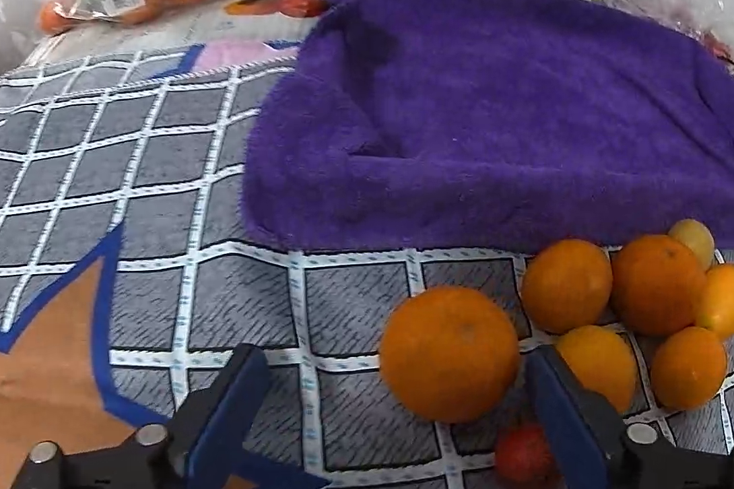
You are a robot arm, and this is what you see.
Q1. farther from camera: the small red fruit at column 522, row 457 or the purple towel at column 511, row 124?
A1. purple towel

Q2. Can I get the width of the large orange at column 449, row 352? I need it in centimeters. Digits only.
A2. 4.0

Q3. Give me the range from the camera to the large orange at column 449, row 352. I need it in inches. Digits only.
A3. 4.2

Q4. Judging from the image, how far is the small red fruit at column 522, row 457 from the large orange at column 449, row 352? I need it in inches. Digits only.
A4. 1.5

